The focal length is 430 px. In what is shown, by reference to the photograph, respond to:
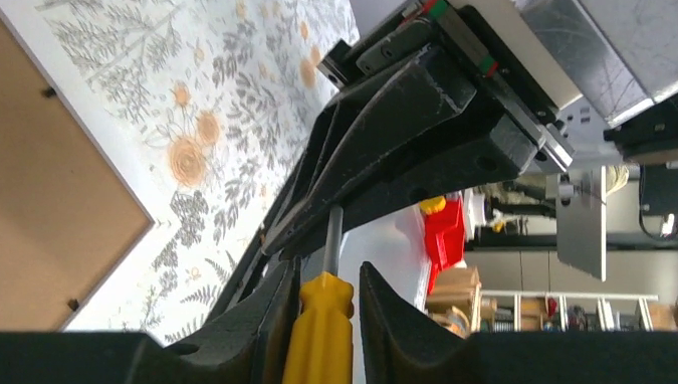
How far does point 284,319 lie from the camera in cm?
10.9

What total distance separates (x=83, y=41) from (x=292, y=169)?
0.881 ft

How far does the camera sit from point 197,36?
1.245 ft

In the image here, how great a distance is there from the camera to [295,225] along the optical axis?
0.626ft

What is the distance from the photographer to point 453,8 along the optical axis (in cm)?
14.2

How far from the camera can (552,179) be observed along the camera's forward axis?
43.22 inches

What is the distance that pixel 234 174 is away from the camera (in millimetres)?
413

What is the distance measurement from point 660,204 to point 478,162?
3.405 ft

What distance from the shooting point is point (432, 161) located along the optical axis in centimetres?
16.0

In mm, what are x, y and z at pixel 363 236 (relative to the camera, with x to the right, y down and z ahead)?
(39, 73, 703)

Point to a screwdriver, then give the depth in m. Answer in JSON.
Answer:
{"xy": [320, 367], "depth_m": 0.098}

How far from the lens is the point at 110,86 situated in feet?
0.97

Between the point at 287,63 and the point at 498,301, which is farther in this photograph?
the point at 498,301

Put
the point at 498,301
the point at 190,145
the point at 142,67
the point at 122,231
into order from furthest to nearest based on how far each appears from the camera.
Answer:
the point at 498,301, the point at 190,145, the point at 142,67, the point at 122,231

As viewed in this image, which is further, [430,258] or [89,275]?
[430,258]

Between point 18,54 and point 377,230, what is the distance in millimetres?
609

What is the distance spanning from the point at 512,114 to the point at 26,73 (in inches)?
9.36

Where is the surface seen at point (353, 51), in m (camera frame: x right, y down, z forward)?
(0.006, -0.063, 0.198)
